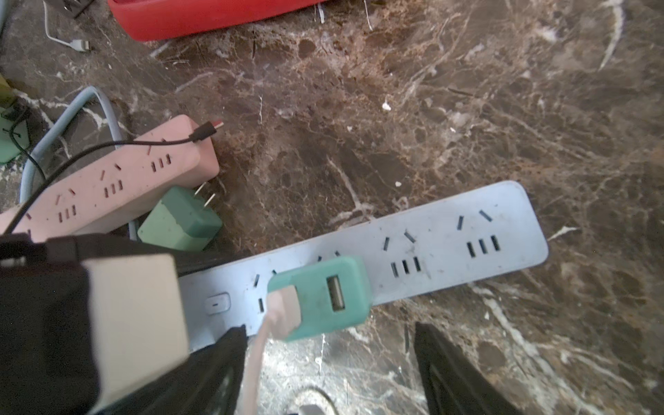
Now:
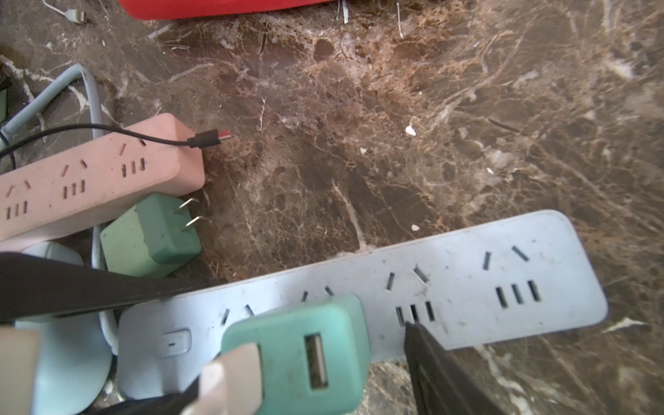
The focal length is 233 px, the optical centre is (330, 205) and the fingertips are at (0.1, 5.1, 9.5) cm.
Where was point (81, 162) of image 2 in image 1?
[115, 166]
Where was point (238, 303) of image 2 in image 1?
[266, 269]
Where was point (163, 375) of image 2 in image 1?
[213, 327]
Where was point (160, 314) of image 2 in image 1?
[202, 283]
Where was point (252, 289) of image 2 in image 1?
[276, 258]
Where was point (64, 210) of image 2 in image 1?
[108, 207]
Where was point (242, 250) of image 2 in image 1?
[259, 224]
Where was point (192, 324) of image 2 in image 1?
[229, 288]
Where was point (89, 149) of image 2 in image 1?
[120, 154]
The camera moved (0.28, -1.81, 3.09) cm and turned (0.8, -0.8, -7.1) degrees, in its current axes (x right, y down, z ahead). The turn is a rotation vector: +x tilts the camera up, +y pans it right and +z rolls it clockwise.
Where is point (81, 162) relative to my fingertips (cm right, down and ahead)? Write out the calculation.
Match in image 1: (115, 166)
Lens distortion: small
With the camera's turn undone = (115, 166) rotated by (-0.8, 0.8, 7.1) degrees = (128, 144)
Parallax in x = 128 − 81 = 47 px
Pixels from centre = 128 − 330 = -202 px
Depth = (focal length × move right − pixels from centre × move ahead) ÷ parallax = (233 × 0.28 − (-202) × 3.09) ÷ 47 = (65.24 − (-624.18)) ÷ 47 = 689.42 ÷ 47 = 14.7 cm
Right of the camera = (x − centre x) × depth ÷ focal length = (81 − 330) × 14.7 ÷ 233 = -15.7 cm
Down from the camera = (y − centre y) × depth ÷ focal length = (162 − 205) × 14.7 ÷ 233 = -2.7 cm
Offset = (right, down, depth) − fingertips = (-15.7, -2.7, 14.7) − (0.1, 5.1, 9.5) = (-15.8, -7.8, 5.2) cm
Is that point where the fingertips would close? no
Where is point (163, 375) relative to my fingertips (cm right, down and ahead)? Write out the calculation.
Match in image 1: (213, 327)
Lens distortion: small
With the camera's turn undone = (213, 327) rotated by (-0.8, 0.8, 7.1) degrees = (202, 315)
Parallax in y = 315 − 375 = -60 px
Pixels from centre = 315 − 205 = 110 px
Depth = (focal length × move down − pixels from centre × move ahead) ÷ parallax = (233 × (-1.81) − 110 × 3.09) ÷ (-60) = (-421.73 − 339.9) ÷ (-60) = -761.63 ÷ (-60) = 12.7 cm
Right of the camera ≈ -9.1 cm
Down from the camera ≈ 8.6 cm
Offset = (right, down, depth) − fingertips = (-9.1, 8.6, 12.7) − (0.1, 5.1, 9.5) = (-9.2, 3.5, 3.2) cm
Is that point where the fingertips would close? no
